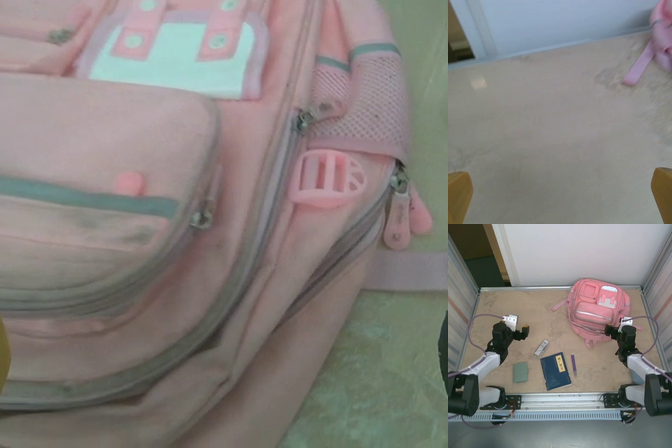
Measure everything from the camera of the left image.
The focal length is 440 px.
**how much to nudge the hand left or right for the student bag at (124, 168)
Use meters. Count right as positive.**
-0.049

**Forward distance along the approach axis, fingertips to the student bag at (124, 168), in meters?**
0.119

